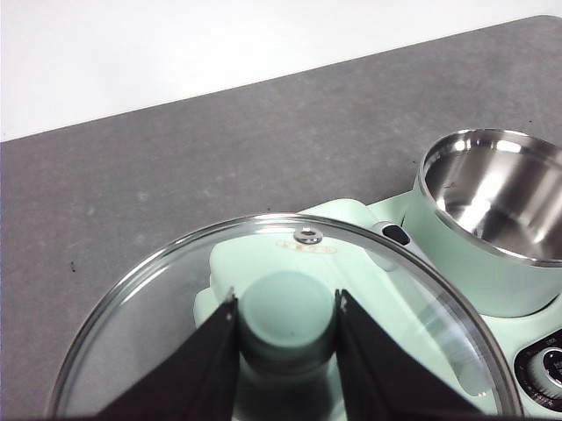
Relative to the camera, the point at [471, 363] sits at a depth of 5.8 inches.
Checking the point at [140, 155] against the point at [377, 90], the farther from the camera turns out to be the point at [377, 90].
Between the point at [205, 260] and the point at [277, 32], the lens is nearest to the point at [205, 260].
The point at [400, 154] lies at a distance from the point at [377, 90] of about 6.7 inches.
